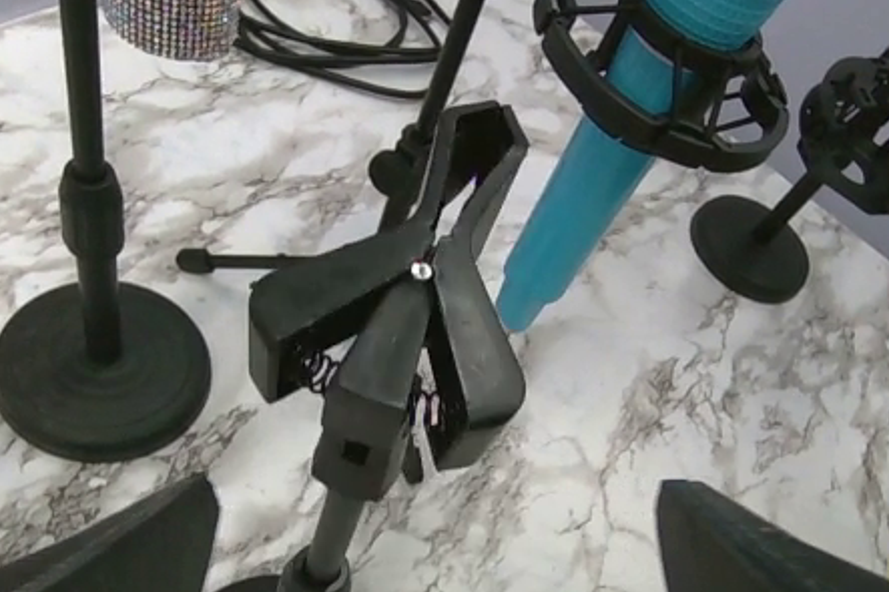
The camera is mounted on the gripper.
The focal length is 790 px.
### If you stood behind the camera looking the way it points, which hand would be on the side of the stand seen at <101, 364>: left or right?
left

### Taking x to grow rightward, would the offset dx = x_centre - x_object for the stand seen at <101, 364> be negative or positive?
positive

